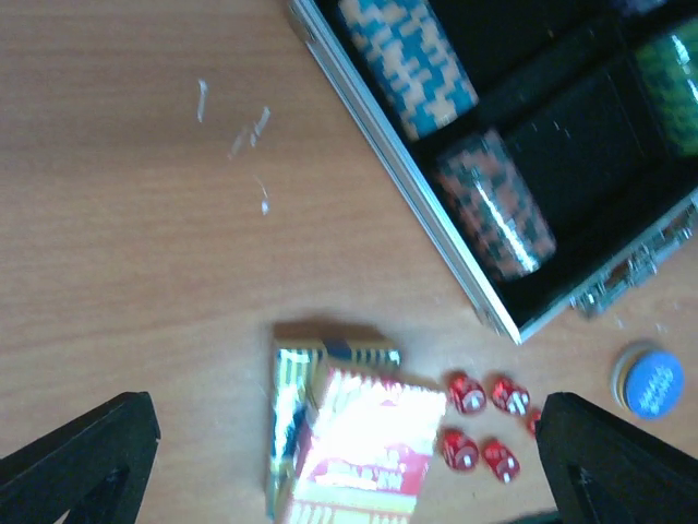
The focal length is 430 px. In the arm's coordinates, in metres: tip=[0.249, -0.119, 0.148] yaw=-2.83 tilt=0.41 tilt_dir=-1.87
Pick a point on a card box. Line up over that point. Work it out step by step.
Card box: at (353, 442)
Going straight down, the gripper lands at: (284, 304)
Gap right in the image ≈ 0.028 m
Gap up in the image ≈ -0.060 m
Image right, in the arm's axes = (cos(yaw), sin(yaw)) = (cos(-2.83), sin(-2.83)) = (-0.952, -0.307)
Image up, in the arm's axes = (-sin(yaw), cos(yaw)) = (0.307, -0.952)
Move = gap right × image right + gap up × image up = 0.028 × (-0.952, -0.307) + (-0.060) × (0.307, -0.952) = (-0.045, 0.049) m
New position = tip + move = (0.249, -0.119) + (-0.045, 0.049) = (0.204, -0.070) m
Length of the move = √((-0.045)² + 0.049²) = 0.067 m
Already lined up (within 0.02 m)? 0.067 ≥ 0.02, so no
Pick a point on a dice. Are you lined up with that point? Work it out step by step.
Dice: at (459, 450)
Going straight down, the gripper lands at: (284, 304)
Gap right in the image ≈ 0.101 m
Gap up in the image ≈ -0.090 m
Image right, in the arm's axes = (cos(yaw), sin(yaw)) = (cos(-2.83), sin(-2.83)) = (-0.952, -0.307)
Image up, in the arm's axes = (-sin(yaw), cos(yaw)) = (0.307, -0.952)
Move = gap right × image right + gap up × image up = 0.101 × (-0.952, -0.307) + (-0.090) × (0.307, -0.952) = (-0.124, 0.055) m
New position = tip + move = (0.249, -0.119) + (-0.124, 0.055) = (0.125, -0.064) m
Length of the move = √((-0.124)² + 0.055²) = 0.136 m
Lined up (within 0.02 m)? 0.136 ≥ 0.02, so no
